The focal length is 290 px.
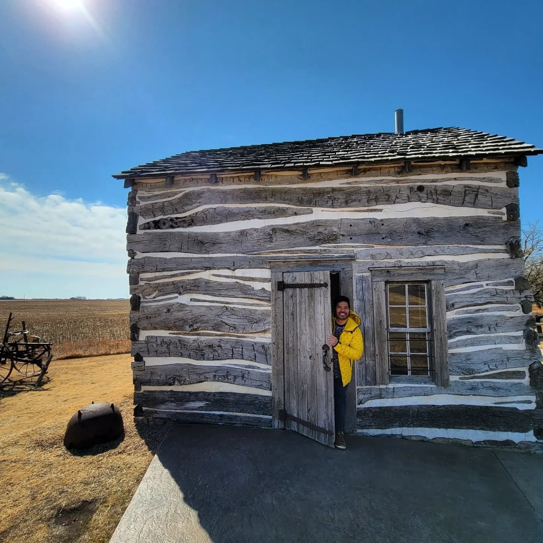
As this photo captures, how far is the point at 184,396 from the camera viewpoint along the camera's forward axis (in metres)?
4.94

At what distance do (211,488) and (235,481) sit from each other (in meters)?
0.28

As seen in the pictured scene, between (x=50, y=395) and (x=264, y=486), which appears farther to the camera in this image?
(x=50, y=395)

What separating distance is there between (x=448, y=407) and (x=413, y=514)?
1.87 metres

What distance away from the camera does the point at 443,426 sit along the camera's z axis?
4.30 m

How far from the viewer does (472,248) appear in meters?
4.39

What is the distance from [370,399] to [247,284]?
8.62ft

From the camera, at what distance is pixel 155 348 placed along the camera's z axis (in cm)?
503

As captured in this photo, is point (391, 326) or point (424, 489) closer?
point (424, 489)

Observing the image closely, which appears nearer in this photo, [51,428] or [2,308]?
[51,428]

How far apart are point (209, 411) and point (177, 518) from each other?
195 centimetres

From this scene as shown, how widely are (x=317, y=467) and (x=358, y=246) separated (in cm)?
312

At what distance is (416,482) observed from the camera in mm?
3395

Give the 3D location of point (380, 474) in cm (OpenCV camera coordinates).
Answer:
(133, 247, 353)

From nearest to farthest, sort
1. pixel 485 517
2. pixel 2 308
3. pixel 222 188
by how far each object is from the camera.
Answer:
pixel 485 517
pixel 222 188
pixel 2 308

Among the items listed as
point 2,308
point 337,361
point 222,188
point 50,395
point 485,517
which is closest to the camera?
point 485,517

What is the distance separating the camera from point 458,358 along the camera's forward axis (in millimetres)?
4336

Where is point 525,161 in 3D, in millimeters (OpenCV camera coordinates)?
(3762, -1634, 4289)

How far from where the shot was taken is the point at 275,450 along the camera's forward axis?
4.00 meters

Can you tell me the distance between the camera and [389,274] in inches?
178

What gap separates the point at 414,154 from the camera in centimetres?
457

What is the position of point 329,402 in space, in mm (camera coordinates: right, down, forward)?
(831, 1886, 4156)

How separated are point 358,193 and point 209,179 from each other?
2537 millimetres
